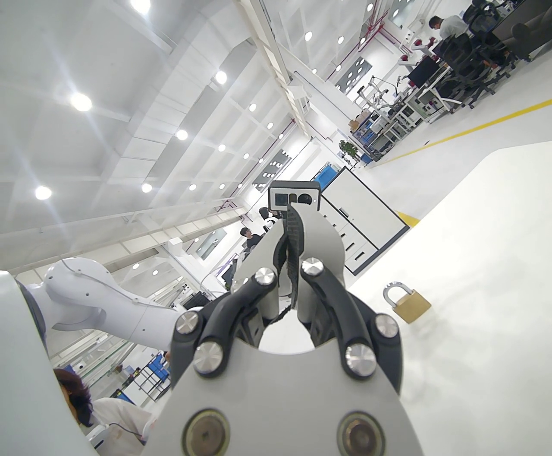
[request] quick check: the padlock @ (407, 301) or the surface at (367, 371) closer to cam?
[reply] The surface at (367, 371), I think.
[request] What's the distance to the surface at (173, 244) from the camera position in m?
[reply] That's 5.01 metres.
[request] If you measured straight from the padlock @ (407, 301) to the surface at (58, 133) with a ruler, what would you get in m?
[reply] approx 3.84 metres
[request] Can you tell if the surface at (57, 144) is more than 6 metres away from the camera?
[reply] Nope.
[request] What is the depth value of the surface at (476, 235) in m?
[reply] Its depth is about 0.31 metres.
